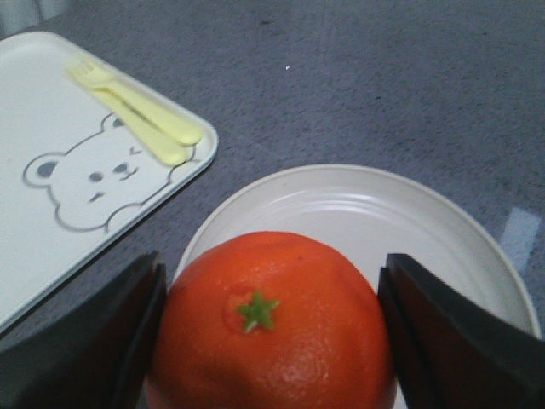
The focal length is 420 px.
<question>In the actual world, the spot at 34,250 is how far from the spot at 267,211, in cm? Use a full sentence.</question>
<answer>Between the spot at 34,250 and the spot at 267,211, the distance is 15.1 cm.</answer>
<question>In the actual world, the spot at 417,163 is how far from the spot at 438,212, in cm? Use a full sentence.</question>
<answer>Between the spot at 417,163 and the spot at 438,212, the distance is 7.7 cm.</answer>
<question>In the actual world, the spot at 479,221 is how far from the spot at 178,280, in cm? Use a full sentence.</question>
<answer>Between the spot at 479,221 and the spot at 178,280, the distance is 26.9 cm.</answer>
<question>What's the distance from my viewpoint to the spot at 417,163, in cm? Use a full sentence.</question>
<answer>As far as I can tell, the spot at 417,163 is 34.9 cm from the camera.</answer>
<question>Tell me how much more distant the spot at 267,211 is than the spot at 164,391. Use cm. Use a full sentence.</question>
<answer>Seen from the camera, the spot at 267,211 lies further off than the spot at 164,391 by about 22.7 cm.</answer>
